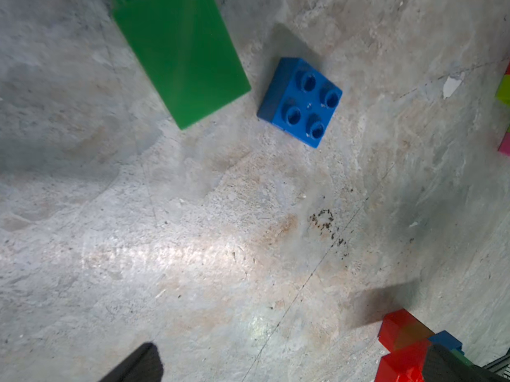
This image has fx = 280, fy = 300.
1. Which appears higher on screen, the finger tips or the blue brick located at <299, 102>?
the blue brick located at <299, 102>
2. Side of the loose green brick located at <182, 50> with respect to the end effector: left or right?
left
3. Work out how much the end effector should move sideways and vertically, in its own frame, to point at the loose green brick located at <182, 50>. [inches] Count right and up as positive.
-1.5, 3.4
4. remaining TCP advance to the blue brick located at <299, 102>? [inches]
3.2
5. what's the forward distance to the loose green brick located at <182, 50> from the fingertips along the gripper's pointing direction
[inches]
1.7
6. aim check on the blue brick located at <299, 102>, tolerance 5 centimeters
no
